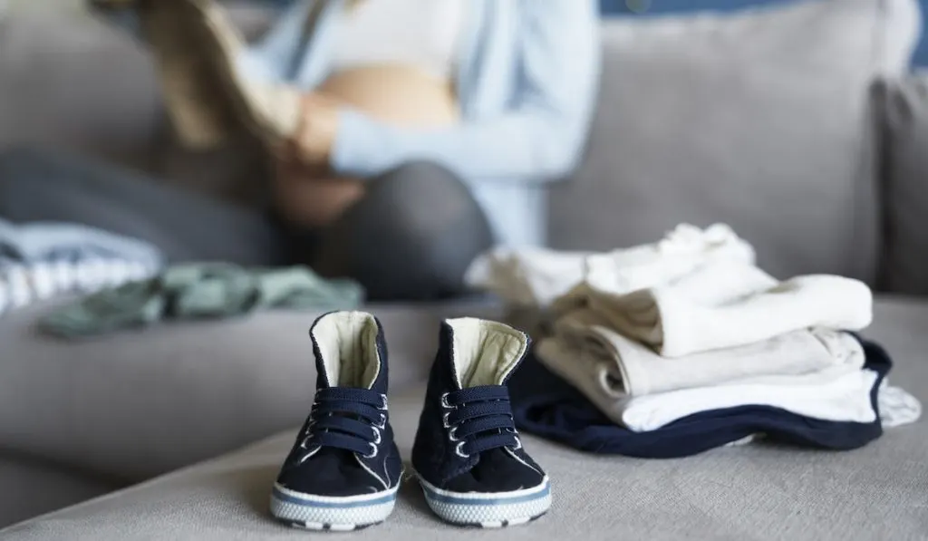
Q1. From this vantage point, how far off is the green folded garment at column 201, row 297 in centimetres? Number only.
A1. 88.0

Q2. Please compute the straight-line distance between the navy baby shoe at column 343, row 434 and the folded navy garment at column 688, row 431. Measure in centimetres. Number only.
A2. 19.0

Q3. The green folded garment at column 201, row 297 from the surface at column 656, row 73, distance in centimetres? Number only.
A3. 46.2

